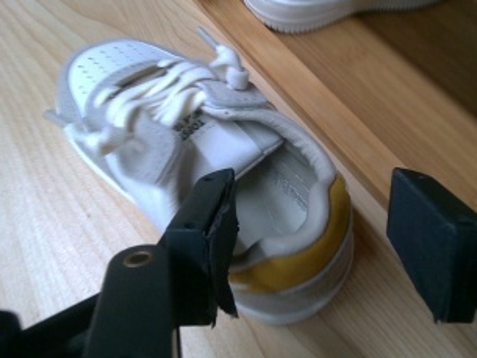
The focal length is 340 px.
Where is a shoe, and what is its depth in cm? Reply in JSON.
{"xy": [164, 118], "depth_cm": 12.6}
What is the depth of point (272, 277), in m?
0.097
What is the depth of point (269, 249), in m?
0.094
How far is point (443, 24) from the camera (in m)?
0.227
